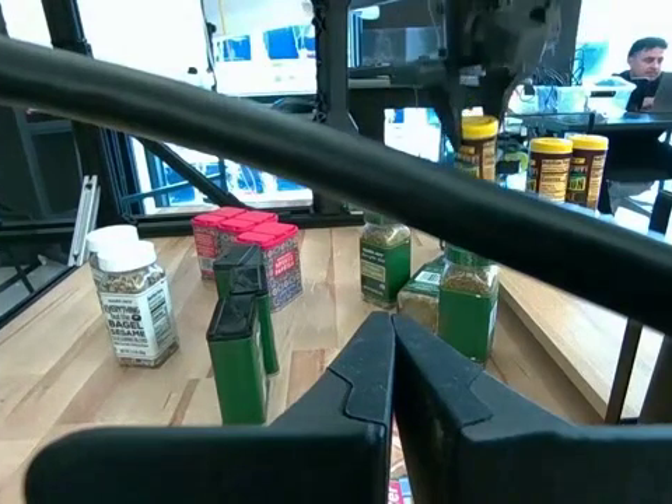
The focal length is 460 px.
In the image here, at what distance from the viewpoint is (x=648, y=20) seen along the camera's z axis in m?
2.381

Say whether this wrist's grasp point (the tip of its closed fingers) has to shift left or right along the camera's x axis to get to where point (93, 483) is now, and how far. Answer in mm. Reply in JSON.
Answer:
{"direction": "left", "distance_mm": 32}

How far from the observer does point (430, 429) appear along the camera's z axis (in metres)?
0.070

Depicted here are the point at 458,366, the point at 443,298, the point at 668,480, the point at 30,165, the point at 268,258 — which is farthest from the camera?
the point at 30,165

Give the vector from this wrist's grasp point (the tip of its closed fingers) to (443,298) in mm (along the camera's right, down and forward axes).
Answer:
(76, 20, 265)

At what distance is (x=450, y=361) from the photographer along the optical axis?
77 mm

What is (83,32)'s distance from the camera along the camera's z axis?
686mm

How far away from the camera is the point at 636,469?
0.034 meters

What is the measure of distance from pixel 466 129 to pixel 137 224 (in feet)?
1.859

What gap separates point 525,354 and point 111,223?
2.162 feet

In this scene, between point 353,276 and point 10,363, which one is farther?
point 353,276

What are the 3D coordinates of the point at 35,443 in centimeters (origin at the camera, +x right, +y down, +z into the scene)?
(-21.9, 13.9, 33.0)

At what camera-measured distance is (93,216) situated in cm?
70.0

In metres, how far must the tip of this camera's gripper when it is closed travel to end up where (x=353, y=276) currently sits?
0.462

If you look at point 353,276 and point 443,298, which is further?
point 353,276

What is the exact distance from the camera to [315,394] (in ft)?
0.220

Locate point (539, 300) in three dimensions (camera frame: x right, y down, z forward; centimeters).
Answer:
(19.2, 4.5, 42.3)

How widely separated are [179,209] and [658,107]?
221.4 cm

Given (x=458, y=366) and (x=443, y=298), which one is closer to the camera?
(x=458, y=366)

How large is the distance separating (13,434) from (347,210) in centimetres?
54.1

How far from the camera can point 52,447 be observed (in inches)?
1.43

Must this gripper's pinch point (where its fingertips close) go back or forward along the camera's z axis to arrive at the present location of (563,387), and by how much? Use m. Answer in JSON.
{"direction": "forward", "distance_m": 0.244}

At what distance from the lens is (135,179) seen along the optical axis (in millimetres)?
786

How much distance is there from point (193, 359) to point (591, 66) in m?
2.789

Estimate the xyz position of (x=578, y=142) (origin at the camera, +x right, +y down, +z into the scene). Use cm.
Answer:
(30.3, -13.7, 55.8)

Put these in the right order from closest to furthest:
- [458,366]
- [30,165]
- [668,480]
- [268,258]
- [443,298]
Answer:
[668,480] < [458,366] < [443,298] < [268,258] < [30,165]

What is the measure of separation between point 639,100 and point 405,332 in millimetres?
2544
